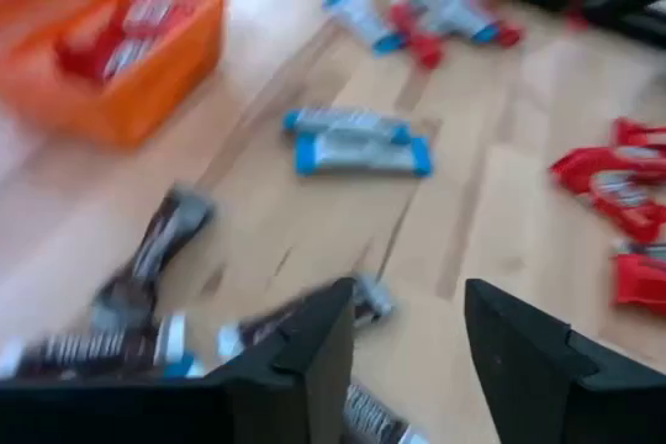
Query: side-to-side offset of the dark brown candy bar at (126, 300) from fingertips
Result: left 5.1 inches
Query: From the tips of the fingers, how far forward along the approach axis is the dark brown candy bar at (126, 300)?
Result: roughly 2.8 inches
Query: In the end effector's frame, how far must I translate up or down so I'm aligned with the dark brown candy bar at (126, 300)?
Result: down 1.7 inches
